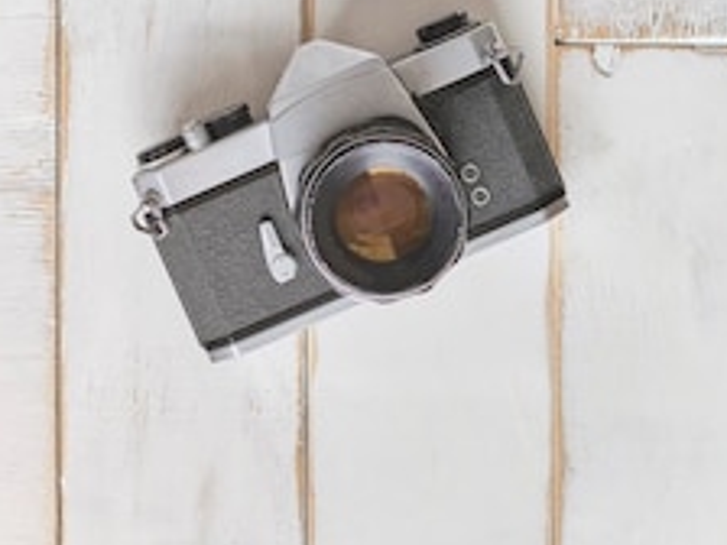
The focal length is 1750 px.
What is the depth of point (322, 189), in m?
0.94
